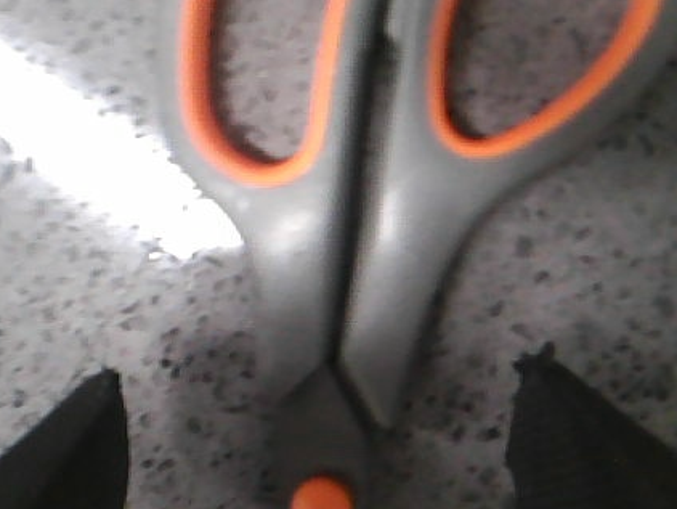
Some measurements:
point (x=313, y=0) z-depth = 4.9 in
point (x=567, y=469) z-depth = 3.8 in
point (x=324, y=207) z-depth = 4.8 in
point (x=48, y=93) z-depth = 5.2 in
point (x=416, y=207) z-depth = 4.8 in
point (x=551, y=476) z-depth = 4.1 in
